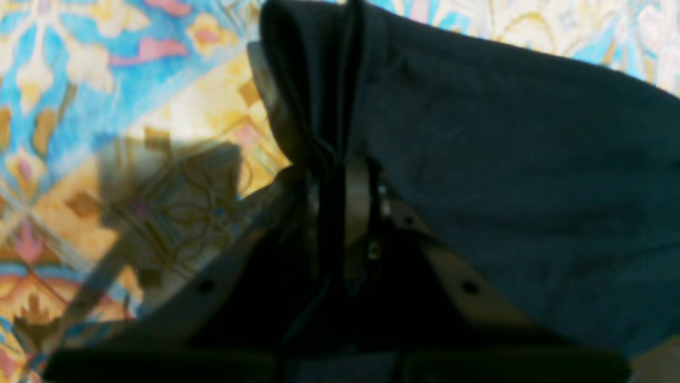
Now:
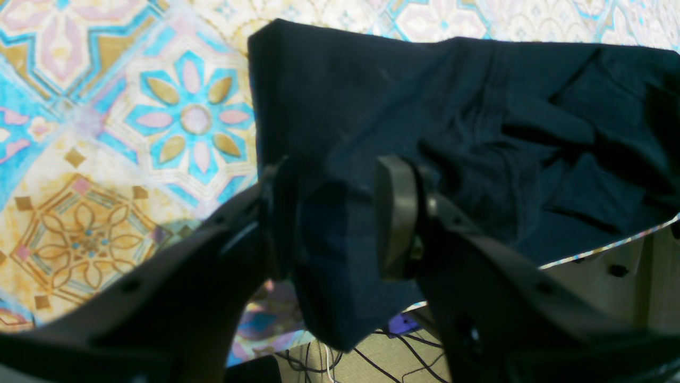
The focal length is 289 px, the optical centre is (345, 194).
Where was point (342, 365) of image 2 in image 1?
hidden
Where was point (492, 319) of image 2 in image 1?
on the gripper
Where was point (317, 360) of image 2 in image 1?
hidden
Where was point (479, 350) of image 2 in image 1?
on the gripper
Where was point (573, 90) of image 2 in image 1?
out of view
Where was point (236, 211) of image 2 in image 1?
on the gripper
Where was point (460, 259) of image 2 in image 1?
on the gripper
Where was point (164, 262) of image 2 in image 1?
on the gripper
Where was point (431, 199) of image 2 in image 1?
on the gripper
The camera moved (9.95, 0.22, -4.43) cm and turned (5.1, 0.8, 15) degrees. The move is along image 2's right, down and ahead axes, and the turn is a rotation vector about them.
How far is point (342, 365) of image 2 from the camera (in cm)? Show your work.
Match in image 1: hidden, so can't triangulate
Depth ≈ 100.6 cm
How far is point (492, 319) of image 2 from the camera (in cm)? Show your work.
Match in image 1: it moves with the camera, so can't triangulate
Depth ≈ 6.7 cm
